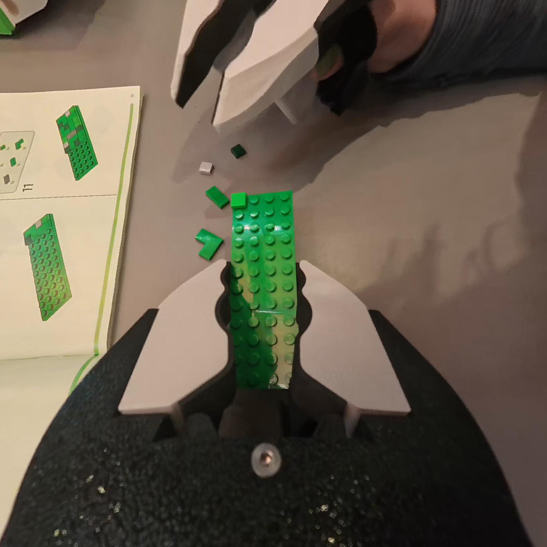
[INFO] farther one between the spot at (435, 361) and the spot at (14, 118): The spot at (14, 118).
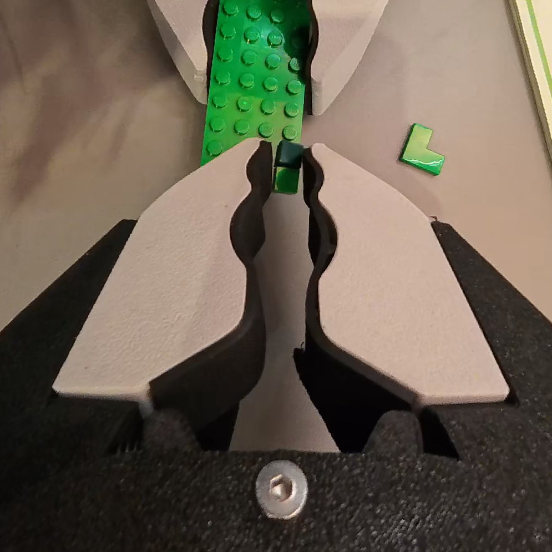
[INFO] farther one between the spot at (228, 0) and the spot at (279, 455): The spot at (228, 0).
